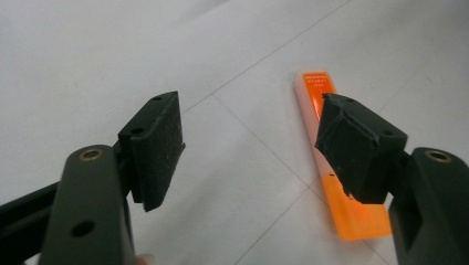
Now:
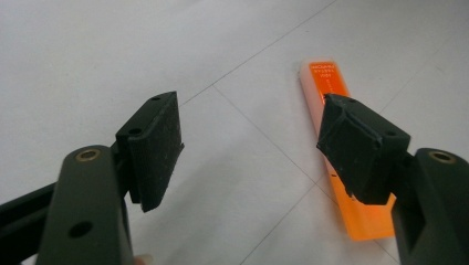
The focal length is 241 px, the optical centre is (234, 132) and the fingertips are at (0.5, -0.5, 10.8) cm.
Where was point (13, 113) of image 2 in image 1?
[27, 120]
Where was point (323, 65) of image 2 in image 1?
[316, 75]
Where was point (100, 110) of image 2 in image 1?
[106, 118]
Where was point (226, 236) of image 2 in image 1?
[223, 237]
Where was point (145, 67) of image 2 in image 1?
[149, 78]
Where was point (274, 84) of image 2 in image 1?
[271, 93]
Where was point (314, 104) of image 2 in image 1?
[308, 112]
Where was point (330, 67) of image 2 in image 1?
[322, 78]
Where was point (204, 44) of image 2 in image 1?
[204, 56]
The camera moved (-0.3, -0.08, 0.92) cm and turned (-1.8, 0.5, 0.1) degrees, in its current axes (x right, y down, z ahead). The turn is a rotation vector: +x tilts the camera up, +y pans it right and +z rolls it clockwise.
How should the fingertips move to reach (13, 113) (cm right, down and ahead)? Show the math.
Same point in image 1: (27, 120)
Lens distortion: small, but there's too little parallax to triangulate reliably
Depth by eye ≈ 14.6 cm
Right of the camera = (x − centre x) × depth / focal length = (13 − 234) × 14.6 / 241 = -13.4 cm
Down from the camera = (y − centre y) × depth / focal length = (113 − 132) × 14.6 / 241 = -1.2 cm
From the fingertips = (right, down, depth) − fingertips = (-13.4, -1.2, 14.6) − (0.5, -0.5, 10.8) = (-13.9, -0.7, 3.8) cm
If I closed now, would that point be between the fingertips? no
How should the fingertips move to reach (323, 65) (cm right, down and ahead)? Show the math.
Same point in image 1: (316, 75)
Lens distortion: small
Without the rotation = (316, 75) rotated by (1.8, -0.5, -0.1) degrees = (314, 67)
Disparity in x = 314 − 323 = -9 px, too small to triangulate
Depth by eye ≈ 15.9 cm
Right of the camera = (x − centre x) × depth / focal length = (323 − 234) × 15.9 / 241 = 5.9 cm
Down from the camera = (y − centre y) × depth / focal length = (65 − 132) × 15.9 / 241 = -4.4 cm
From the fingertips = (right, down, depth) − fingertips = (5.9, -4.4, 15.9) − (0.5, -0.5, 10.8) = (5.4, -3.9, 5.1) cm
If I closed now, would that point be between the fingertips? no
